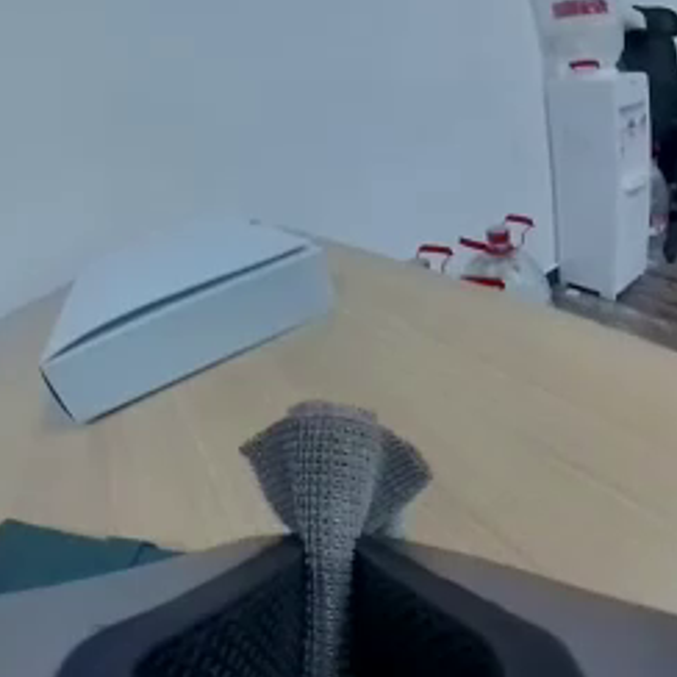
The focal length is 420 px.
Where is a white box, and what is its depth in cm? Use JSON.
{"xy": [170, 303], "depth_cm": 31.2}
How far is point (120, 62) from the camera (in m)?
0.75
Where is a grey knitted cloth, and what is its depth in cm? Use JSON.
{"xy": [337, 478], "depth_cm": 10.7}
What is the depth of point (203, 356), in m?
0.34
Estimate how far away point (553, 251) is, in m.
1.64
